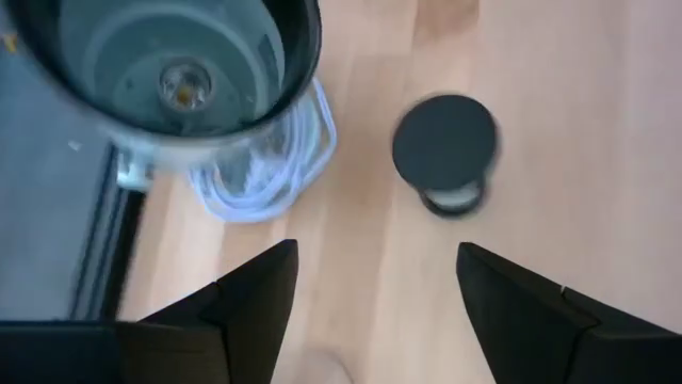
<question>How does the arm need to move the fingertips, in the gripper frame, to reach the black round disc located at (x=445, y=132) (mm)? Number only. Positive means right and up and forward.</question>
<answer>+34, +30, +55</answer>
